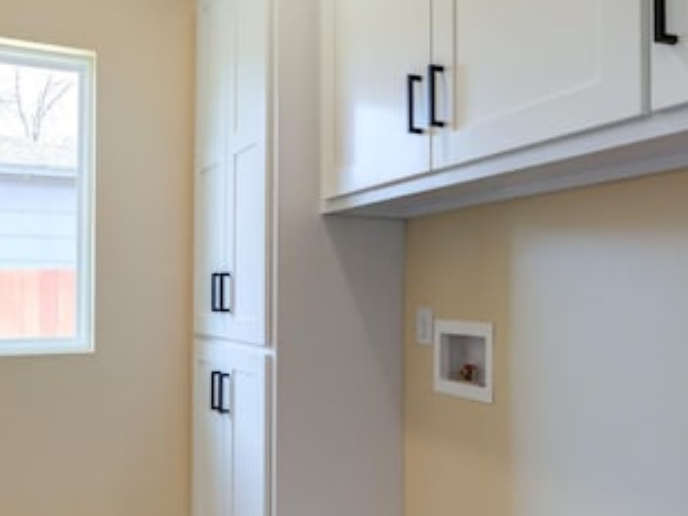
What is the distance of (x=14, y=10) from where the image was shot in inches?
101

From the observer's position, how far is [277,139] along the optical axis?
2127 millimetres

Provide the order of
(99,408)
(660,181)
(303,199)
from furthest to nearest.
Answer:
(99,408) → (303,199) → (660,181)

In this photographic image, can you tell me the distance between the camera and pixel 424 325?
221 cm

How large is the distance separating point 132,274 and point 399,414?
1.29 meters

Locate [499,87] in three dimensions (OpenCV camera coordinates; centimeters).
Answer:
(33, -37, 150)

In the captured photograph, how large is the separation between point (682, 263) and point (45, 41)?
2432 millimetres

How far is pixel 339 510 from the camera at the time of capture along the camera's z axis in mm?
2153

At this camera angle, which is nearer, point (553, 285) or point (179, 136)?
point (553, 285)

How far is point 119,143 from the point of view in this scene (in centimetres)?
275

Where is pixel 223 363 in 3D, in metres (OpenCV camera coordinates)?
(-0.47, 0.41, 2.47)

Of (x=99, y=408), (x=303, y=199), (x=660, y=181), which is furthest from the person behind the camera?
(x=99, y=408)

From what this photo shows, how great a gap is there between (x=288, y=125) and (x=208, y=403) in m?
1.20

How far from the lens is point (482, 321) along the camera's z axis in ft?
6.59

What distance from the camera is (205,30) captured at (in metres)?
2.80

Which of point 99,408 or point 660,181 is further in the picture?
point 99,408

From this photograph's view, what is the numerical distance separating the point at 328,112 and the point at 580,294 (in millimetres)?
949

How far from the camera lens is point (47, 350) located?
258 cm

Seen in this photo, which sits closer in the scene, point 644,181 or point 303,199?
point 644,181

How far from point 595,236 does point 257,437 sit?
121cm

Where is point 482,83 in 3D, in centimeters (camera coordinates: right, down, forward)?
(30, -39, 155)

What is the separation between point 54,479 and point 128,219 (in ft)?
3.72

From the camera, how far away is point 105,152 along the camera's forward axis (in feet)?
8.93
